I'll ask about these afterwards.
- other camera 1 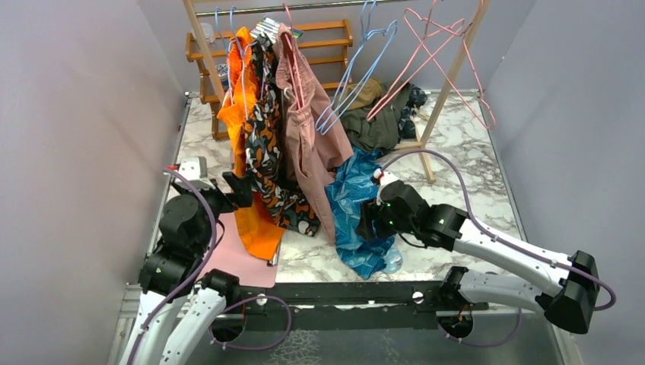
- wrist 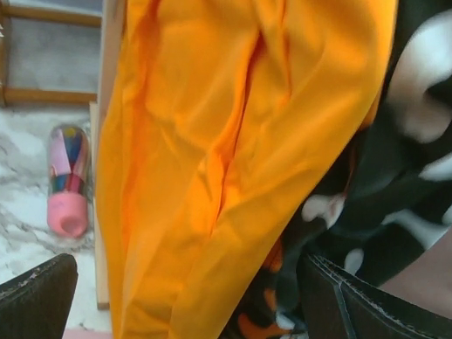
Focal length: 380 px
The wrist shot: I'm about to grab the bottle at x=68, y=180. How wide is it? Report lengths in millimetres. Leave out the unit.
39

